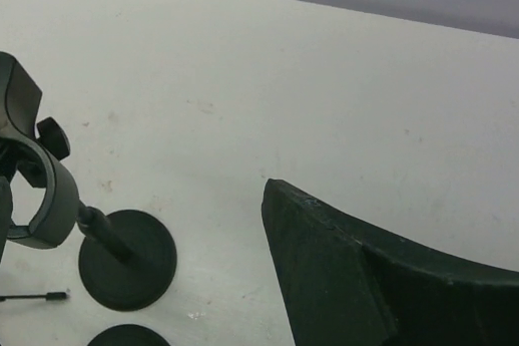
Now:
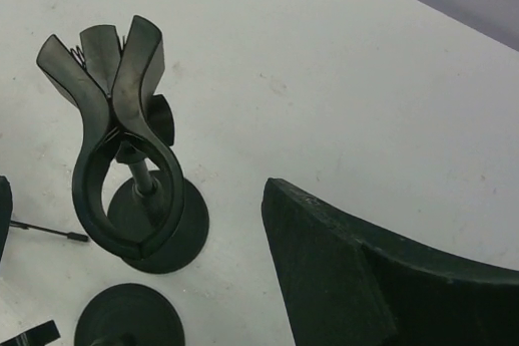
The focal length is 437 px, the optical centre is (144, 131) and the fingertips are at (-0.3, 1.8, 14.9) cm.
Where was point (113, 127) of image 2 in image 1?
out of view
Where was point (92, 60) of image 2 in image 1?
out of view
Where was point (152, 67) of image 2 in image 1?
[15, 85]
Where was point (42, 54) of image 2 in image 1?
out of view
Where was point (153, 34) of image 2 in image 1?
[9, 60]
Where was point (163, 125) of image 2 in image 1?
[58, 143]
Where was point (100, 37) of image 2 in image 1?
out of view
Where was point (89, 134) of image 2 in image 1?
out of view
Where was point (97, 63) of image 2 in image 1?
out of view
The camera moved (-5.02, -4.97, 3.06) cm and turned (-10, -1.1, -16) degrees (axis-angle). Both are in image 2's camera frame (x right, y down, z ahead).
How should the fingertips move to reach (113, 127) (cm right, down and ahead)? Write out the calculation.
In image 1: out of view, so can't triangulate
Estimated depth: about 17.6 cm
Right of the camera = (x - centre x) * depth / focal length = (113 - 144) * 17.6 / 437 = -1.2 cm
Down from the camera = (y - centre y) * depth / focal length = (127 - 131) * 17.6 / 437 = -0.2 cm
Offset = (right, down, depth) - fingertips = (-1.2, -0.2, 17.6) - (-0.3, 1.8, 14.9) = (-0.9, -2.0, 2.7) cm
Would the fingertips close on that exact spot? no
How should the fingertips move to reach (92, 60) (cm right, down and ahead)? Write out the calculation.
In image 1: out of view, so can't triangulate
Estimated depth: about 18.1 cm
Right of the camera = (x - centre x) * depth / focal length = (92 - 144) * 18.1 / 437 = -2.2 cm
Down from the camera = (y - centre y) * depth / focal length = (60 - 131) * 18.1 / 437 = -2.9 cm
Offset = (right, down, depth) - fingertips = (-2.2, -2.9, 18.1) - (-0.3, 1.8, 14.9) = (-1.9, -4.7, 3.2) cm
Would the fingertips close on that exact spot? no
